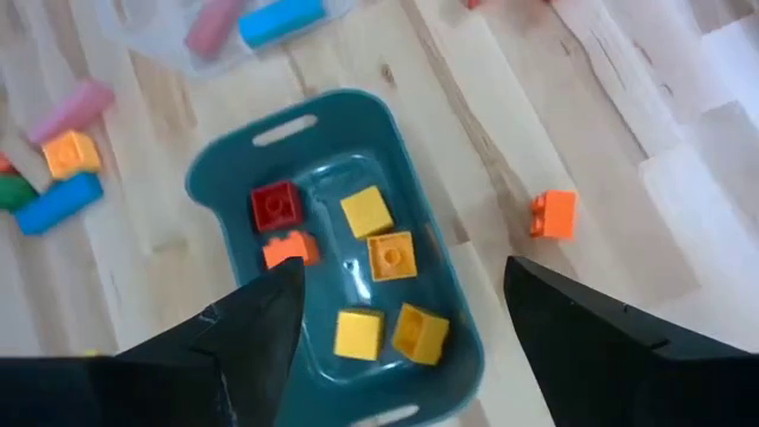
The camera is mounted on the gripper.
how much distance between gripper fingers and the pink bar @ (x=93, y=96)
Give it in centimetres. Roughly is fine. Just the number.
39
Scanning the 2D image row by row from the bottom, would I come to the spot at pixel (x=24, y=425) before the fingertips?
yes
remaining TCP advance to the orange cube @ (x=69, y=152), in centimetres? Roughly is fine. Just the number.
24
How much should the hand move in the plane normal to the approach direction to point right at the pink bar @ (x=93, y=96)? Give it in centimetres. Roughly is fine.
left: 27, up: 3
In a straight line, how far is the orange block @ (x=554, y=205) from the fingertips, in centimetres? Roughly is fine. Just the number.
19
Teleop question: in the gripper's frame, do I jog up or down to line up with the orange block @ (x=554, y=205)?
down
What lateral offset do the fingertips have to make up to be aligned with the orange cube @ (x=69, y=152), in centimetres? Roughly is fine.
left: 29
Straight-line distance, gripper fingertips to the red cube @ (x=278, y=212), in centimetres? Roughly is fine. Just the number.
21
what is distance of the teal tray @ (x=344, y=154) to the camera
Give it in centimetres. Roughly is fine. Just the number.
31
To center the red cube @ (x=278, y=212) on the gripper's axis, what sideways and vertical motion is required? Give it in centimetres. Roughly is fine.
left: 9, down: 5
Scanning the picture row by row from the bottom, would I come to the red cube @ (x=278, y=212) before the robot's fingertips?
no
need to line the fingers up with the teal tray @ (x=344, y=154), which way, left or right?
left
